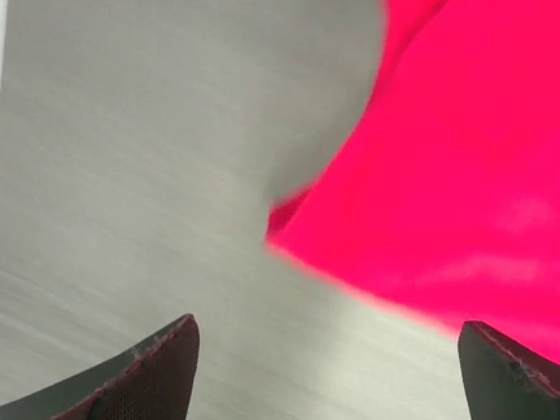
How deep is the pink cloth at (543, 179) relative to the fingertips, in the gripper's pointing direction? Measure in cm. A rough figure will do. Don't use digits. -> eleven centimetres
Tell me the sideways offset of the pink cloth relative to the end effector. Measure in cm. A rough figure will do. Don't use digits. -> right ten centimetres
